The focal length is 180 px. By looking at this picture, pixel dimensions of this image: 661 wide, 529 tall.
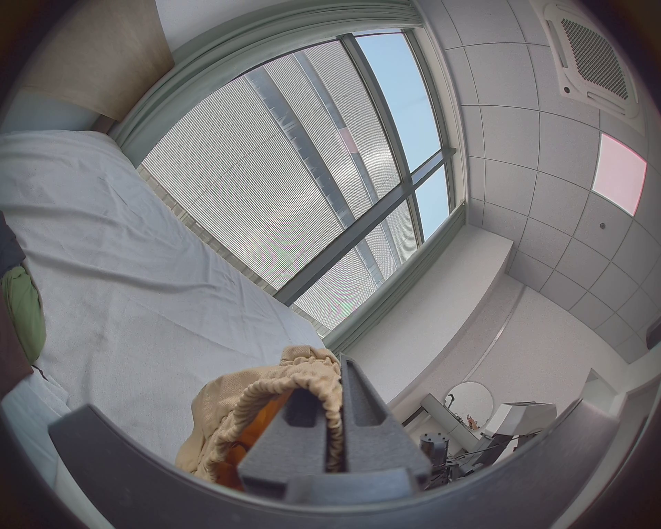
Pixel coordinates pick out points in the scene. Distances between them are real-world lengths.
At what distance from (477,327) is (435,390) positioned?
103.0cm

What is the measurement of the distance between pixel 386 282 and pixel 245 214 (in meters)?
1.52

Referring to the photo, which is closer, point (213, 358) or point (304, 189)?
point (213, 358)

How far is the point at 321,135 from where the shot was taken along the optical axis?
107.2 cm

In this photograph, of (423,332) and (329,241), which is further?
(423,332)

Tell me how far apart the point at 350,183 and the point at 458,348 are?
243.6 centimetres

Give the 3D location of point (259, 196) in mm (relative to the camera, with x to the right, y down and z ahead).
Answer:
(-458, -438, 1062)

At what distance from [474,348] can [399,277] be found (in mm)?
1508

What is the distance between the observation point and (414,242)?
6.769 ft

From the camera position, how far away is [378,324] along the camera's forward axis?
2.03 m

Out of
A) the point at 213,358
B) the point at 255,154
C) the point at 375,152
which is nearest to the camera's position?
the point at 213,358

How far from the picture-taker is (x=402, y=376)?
5.081 feet

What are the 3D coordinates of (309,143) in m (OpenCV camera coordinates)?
(-0.140, -0.822, 1.062)

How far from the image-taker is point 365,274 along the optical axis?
5.930ft

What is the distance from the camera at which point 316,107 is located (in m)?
0.96

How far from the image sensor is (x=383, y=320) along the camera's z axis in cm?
204.0

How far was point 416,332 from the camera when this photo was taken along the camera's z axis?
177.6 centimetres

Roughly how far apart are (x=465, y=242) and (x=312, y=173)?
2.29 meters

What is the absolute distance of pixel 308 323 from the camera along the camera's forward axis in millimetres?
1516

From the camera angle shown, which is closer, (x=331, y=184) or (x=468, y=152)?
(x=331, y=184)

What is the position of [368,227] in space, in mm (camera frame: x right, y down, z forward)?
(327, -316, 1493)

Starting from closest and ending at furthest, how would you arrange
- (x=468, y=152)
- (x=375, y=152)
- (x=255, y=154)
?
(x=255, y=154), (x=375, y=152), (x=468, y=152)

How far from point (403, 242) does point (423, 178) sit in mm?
729
